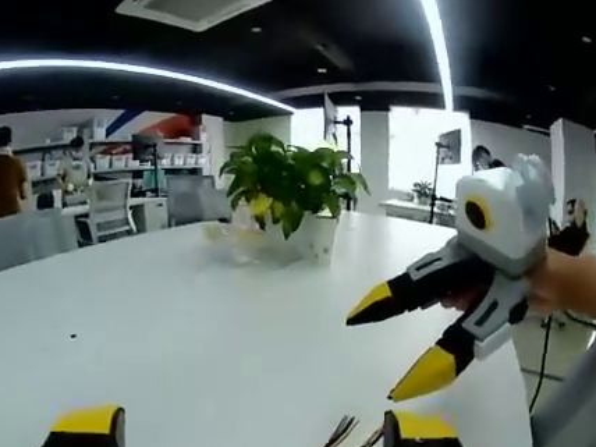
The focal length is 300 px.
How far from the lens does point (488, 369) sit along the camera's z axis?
30.5 centimetres

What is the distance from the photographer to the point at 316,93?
5.516m

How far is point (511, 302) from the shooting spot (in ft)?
0.534

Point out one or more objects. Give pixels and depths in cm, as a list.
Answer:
- potted green plant (293,188): 71.0 cm
- white table (137,334): 35.2 cm

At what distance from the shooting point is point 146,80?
4.235m

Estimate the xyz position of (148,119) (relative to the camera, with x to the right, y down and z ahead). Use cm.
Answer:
(-303.9, -235.3, 542.1)

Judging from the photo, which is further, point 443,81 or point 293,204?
point 443,81

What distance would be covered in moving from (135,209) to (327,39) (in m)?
3.206

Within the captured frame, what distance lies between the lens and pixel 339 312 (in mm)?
470

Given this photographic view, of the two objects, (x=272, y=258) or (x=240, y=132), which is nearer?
(x=272, y=258)

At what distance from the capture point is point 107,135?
5036 millimetres

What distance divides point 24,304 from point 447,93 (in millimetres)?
5208

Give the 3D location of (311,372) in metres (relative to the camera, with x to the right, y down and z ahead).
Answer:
(0.019, 0.169, 0.309)

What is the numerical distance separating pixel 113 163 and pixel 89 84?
1.703 meters

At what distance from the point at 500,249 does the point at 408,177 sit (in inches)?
207.04

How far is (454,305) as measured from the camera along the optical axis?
224 millimetres

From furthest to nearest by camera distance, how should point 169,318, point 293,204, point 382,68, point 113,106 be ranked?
point 113,106
point 382,68
point 293,204
point 169,318

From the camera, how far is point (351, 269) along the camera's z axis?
70.4 centimetres
